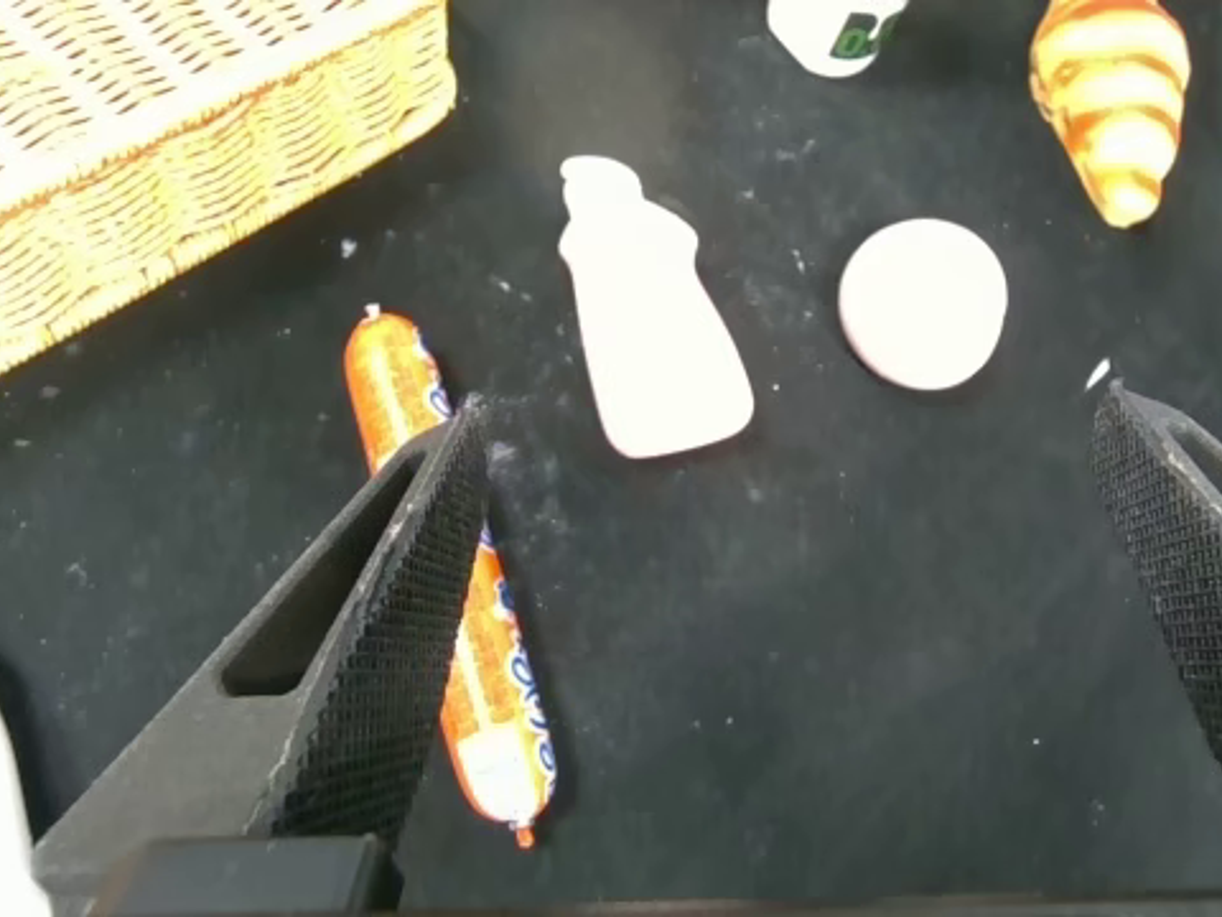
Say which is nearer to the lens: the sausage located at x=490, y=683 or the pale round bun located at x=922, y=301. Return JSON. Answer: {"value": "sausage"}
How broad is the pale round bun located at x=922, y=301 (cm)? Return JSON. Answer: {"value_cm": 6.7}
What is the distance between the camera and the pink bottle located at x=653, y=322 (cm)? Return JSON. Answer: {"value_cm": 29.2}
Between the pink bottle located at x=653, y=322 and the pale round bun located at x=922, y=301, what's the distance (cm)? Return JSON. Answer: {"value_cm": 10.9}
